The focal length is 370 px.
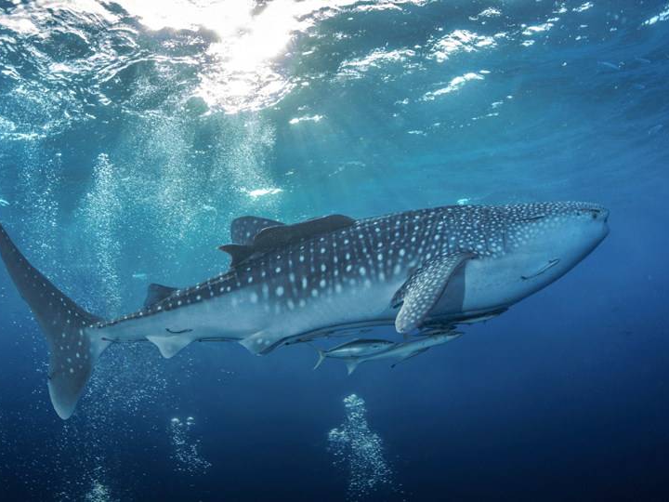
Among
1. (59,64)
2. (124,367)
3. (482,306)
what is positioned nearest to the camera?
(482,306)

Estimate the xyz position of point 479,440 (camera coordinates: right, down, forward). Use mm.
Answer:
(4986, 6595, 13473)

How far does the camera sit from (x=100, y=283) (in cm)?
6470

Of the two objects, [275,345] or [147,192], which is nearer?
[275,345]

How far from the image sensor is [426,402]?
59.5 ft

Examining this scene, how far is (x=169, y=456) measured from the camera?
11859 mm

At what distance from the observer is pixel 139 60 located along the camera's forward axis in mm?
10575

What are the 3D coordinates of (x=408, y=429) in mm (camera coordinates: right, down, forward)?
(2758, 6869, 14562)

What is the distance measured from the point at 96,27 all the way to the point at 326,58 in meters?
6.50

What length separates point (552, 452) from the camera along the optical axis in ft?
39.9

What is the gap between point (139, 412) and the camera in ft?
53.4

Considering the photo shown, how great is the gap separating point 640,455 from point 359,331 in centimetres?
1268

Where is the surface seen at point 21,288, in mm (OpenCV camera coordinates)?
(-2975, 359, 3246)

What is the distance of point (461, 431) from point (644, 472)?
514 centimetres

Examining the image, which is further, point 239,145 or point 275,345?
point 239,145

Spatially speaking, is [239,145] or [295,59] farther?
[239,145]

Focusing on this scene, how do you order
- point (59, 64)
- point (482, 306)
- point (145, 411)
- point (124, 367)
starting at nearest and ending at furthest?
point (482, 306), point (59, 64), point (145, 411), point (124, 367)

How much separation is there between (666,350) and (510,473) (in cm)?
2228

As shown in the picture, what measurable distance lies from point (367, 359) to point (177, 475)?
915cm

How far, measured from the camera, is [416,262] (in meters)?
3.18

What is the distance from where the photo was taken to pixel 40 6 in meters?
8.04

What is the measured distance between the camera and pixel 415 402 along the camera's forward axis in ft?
59.5

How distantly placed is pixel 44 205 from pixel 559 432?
29.6 meters
